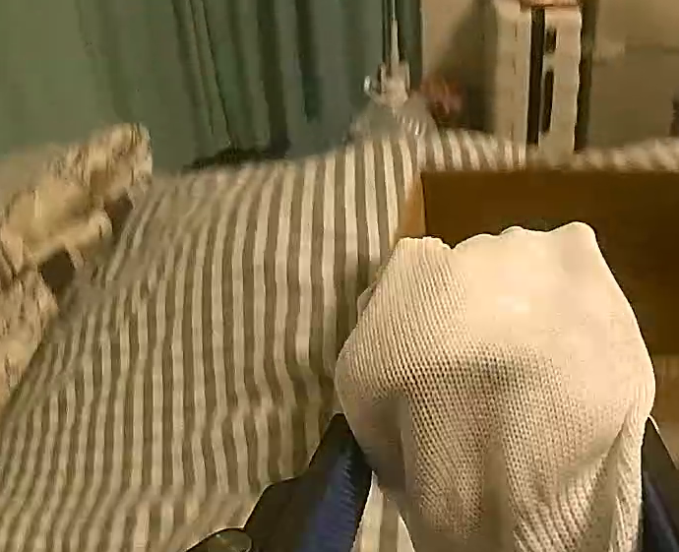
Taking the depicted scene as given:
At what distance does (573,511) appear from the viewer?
0.281ft

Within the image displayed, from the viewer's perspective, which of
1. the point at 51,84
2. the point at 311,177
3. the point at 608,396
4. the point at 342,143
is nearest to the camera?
the point at 608,396

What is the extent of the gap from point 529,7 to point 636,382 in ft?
5.729

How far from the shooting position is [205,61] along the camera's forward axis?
7.143ft

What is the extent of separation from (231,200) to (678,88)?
167.1cm

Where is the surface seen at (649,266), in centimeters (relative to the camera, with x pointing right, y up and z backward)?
(23.1, 0.8, -41.2)

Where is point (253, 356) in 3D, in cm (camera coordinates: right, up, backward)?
(-6.3, -5.7, -43.1)

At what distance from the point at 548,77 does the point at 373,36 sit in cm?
74.5

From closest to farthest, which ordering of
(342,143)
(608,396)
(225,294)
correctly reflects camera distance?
(608,396)
(225,294)
(342,143)

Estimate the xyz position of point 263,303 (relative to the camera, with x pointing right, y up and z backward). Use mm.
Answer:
(-57, -20, -450)

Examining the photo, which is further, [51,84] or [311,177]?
[51,84]

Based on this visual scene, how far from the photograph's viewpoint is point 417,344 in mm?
99

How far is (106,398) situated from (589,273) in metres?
0.433

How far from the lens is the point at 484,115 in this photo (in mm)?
1933

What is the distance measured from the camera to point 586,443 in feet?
0.295

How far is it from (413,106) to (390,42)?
58.7 centimetres

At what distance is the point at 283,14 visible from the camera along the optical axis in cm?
208.7

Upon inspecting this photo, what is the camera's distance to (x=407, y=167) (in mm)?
563

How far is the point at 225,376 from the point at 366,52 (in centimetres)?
196.3

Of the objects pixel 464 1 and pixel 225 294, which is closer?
pixel 225 294

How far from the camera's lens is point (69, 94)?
54.12 inches

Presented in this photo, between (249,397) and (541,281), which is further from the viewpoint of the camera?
(249,397)

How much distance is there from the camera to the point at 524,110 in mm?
1744
